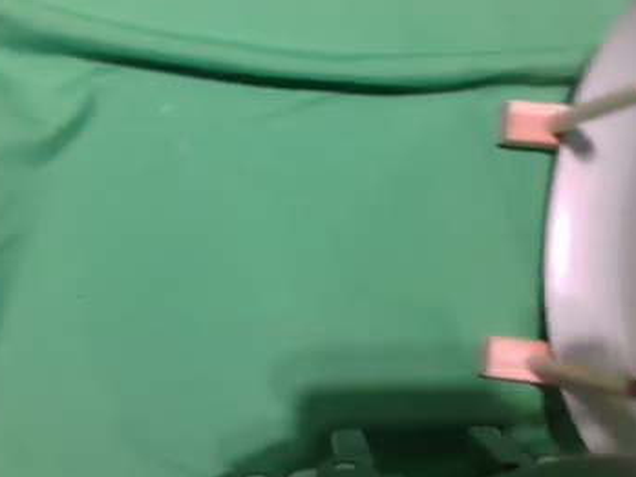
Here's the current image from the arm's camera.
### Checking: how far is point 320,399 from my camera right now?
0.399 meters.

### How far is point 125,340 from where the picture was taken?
0.388 meters.

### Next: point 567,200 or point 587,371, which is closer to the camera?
Point 587,371.

